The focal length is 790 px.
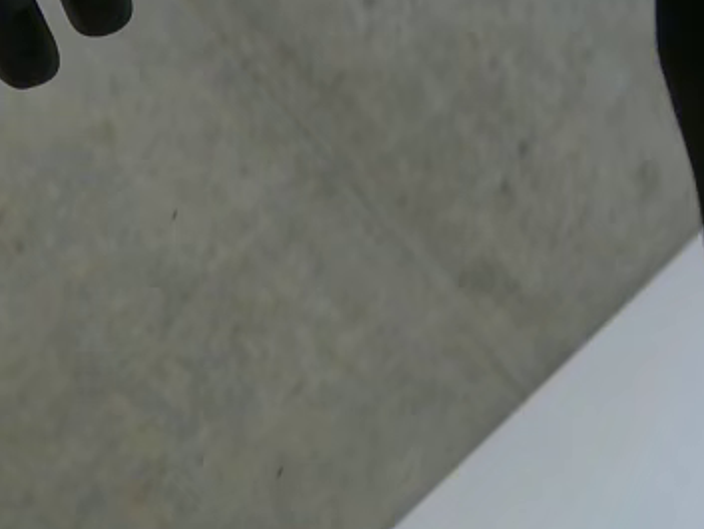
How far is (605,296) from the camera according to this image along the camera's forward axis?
0.711 m

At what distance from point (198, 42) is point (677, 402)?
0.455 meters

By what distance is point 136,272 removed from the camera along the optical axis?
630mm

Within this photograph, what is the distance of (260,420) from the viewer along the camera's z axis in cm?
64.5

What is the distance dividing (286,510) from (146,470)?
0.119 metres

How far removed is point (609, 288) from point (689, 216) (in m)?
0.106

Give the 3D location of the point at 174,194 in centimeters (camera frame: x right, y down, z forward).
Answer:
(-14.5, -5.7, 63.8)

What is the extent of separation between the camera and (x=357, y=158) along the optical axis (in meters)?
0.670

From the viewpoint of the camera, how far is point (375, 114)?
0.675 metres

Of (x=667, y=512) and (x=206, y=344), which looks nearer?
(x=667, y=512)

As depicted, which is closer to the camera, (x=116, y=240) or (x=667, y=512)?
(x=667, y=512)

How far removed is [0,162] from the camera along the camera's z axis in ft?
2.007

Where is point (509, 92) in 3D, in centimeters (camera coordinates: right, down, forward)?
(14.0, -15.3, 70.0)

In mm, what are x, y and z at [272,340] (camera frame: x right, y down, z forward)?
(-66, 63, 650)

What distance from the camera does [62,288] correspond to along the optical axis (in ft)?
2.027

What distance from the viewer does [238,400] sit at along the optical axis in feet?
2.107

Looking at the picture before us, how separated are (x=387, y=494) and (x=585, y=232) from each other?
11.41 inches

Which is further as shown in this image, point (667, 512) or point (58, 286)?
point (58, 286)

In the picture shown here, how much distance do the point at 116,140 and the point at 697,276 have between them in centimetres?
48.8

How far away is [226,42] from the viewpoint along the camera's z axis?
651 millimetres

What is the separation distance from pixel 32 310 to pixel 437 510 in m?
0.360
